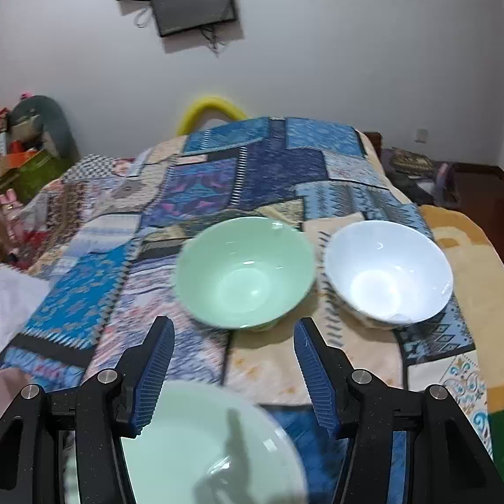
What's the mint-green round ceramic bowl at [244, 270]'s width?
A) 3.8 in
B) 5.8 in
B)
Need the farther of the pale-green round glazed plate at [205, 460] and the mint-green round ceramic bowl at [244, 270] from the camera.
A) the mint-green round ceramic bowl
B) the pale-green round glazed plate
A)
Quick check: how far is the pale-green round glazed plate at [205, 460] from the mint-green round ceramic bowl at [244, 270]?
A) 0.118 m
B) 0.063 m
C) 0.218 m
C)
